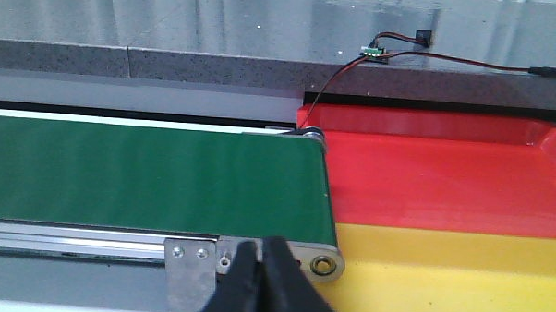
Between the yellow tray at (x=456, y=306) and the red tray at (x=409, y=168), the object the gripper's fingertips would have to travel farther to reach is the red tray.
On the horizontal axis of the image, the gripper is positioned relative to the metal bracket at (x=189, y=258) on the right.
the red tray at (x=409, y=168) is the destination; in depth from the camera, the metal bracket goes farther
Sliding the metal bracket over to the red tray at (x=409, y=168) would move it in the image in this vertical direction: up.
